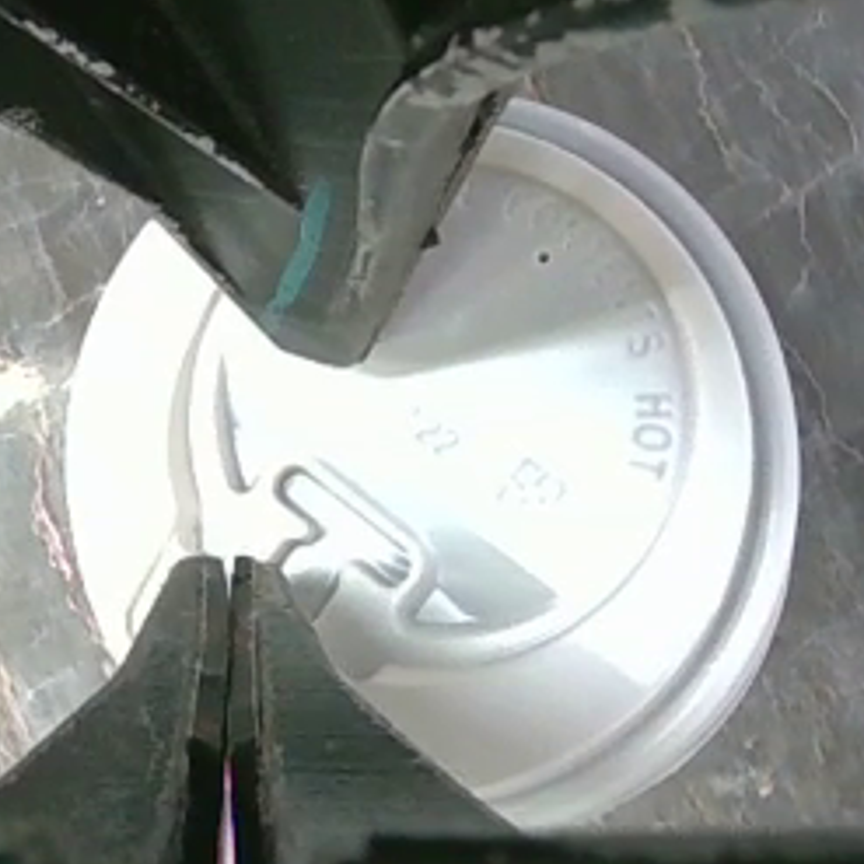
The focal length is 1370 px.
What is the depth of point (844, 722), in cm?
23.7
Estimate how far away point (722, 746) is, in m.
0.242
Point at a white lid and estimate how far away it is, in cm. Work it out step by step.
Location: (526, 519)
Edge pixels: (110, 288), (785, 570)
Apparent span = √((785 - 110)² + (570 - 288)²) = 732 px
Actual span ≈ 8.5 cm
Depth = focal length · actual span / apparent span = 1370 · 8.5 / 732 = 15.9 cm
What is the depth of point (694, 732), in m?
0.152
